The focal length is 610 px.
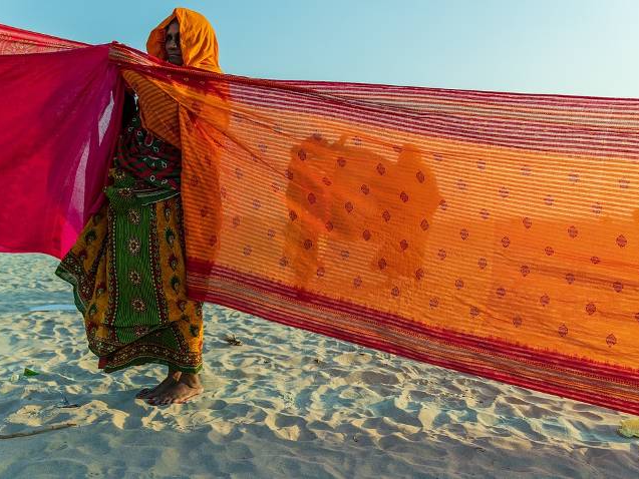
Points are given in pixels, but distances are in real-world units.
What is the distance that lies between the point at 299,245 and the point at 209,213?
52 cm

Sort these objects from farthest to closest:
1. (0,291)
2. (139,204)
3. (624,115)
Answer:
(0,291) → (139,204) → (624,115)

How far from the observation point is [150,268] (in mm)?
3230

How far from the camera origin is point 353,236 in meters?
2.86

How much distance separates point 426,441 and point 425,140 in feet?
4.83

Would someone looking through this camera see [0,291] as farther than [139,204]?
Yes

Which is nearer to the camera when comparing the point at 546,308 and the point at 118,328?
the point at 546,308

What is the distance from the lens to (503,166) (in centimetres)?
267

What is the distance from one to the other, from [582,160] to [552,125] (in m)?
0.19

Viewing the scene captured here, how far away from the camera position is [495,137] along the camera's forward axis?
2679mm

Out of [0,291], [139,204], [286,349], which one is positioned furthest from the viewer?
[0,291]

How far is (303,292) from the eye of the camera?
9.56ft

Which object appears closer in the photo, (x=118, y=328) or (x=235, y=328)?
(x=118, y=328)

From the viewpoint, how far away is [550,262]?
2608 millimetres

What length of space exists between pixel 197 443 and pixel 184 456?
143 millimetres

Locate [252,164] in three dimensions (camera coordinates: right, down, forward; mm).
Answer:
(-333, -370, 3007)

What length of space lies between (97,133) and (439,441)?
2402 millimetres

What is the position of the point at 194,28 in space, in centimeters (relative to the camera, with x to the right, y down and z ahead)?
(-68, -115, 330)

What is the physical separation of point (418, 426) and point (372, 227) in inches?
45.6

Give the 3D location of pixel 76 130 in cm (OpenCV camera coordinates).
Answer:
(-132, -59, 327)

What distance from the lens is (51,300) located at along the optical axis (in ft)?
22.9

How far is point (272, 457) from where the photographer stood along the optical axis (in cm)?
279

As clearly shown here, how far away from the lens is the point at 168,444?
289 cm
